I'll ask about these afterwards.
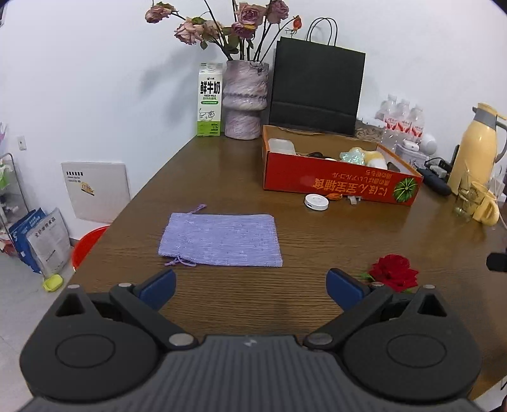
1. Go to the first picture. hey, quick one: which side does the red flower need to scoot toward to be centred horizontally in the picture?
Left.
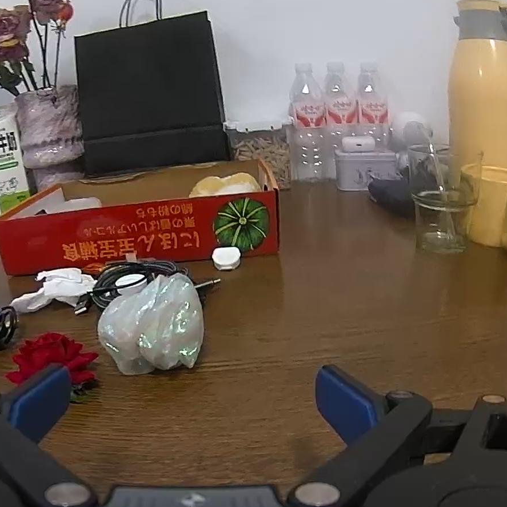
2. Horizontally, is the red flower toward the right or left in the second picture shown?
Left.
